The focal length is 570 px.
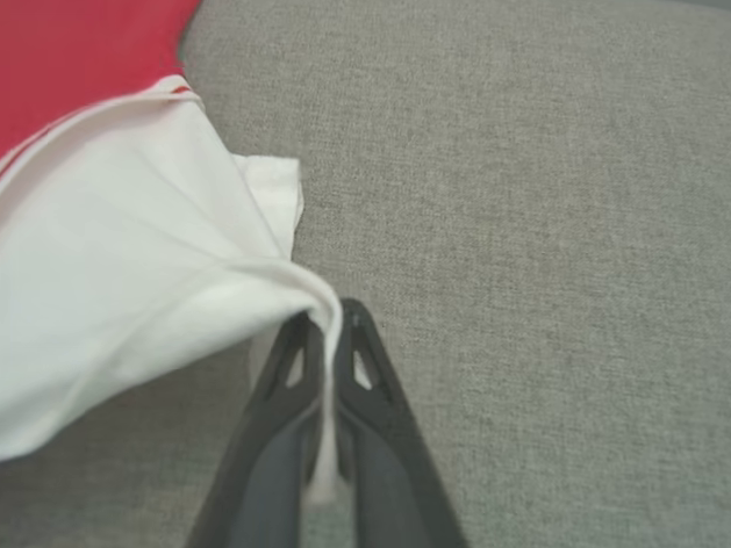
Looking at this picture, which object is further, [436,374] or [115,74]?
[115,74]

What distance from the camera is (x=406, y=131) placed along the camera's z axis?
0.212 m

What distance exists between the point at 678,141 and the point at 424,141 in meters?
0.100

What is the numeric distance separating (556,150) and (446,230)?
0.200ft

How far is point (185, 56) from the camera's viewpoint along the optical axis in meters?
0.225

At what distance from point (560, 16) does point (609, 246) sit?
143mm

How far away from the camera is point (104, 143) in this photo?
6.66 inches

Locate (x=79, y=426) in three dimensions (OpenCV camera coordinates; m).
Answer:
(-0.072, 0.039, 0.138)

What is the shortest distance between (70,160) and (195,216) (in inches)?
1.95

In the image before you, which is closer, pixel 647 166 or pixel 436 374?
pixel 436 374

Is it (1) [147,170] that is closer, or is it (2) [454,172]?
(1) [147,170]

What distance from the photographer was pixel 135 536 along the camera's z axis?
12.7 cm

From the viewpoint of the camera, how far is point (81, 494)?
130 mm

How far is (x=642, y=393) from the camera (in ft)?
0.542

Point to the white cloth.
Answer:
(74, 308)

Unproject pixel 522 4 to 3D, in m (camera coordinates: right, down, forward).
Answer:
(0.076, -0.132, 0.283)

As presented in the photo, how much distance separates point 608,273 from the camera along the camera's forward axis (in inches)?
7.34

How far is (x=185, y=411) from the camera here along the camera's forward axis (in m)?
0.143
